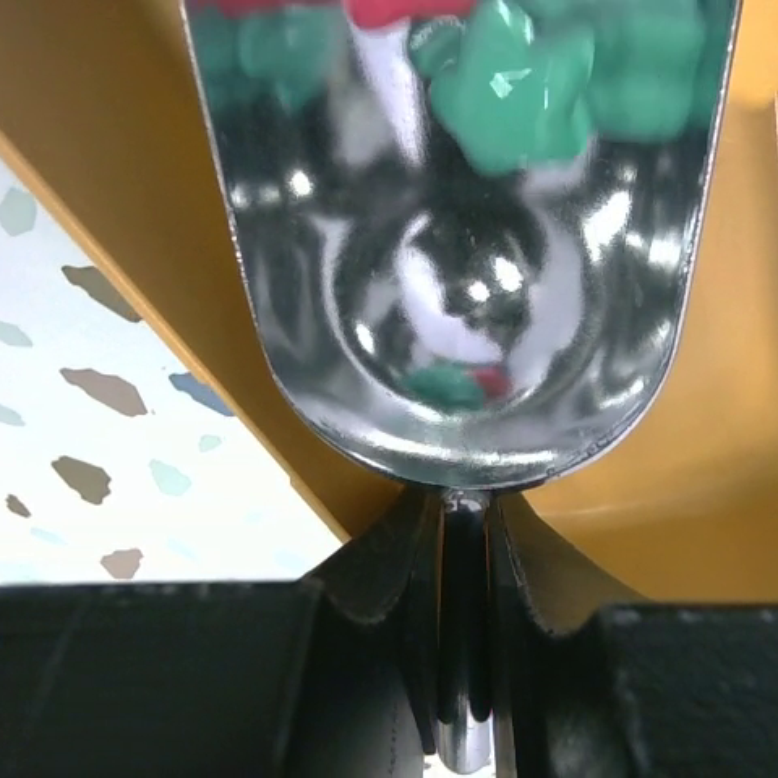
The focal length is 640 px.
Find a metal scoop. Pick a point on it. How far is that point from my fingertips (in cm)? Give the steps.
Where the fingertips would meet: pixel (463, 476), depth ≈ 14.9 cm
Metal scoop: pixel (465, 182), depth ≈ 8.6 cm
Forward = object depth - fingertip depth = 8.6 - 14.9 = -6.3 cm
Right of the fingertips ≈ 0.1 cm
Down from the fingertips ≈ -4.7 cm
Total distance = √(forward² + right² + down²) = √((-6.3)² + 0.1² + (-4.7)²) = 7.9 cm
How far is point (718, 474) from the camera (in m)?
0.163
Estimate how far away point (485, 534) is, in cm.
10.3
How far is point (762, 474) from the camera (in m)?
0.158
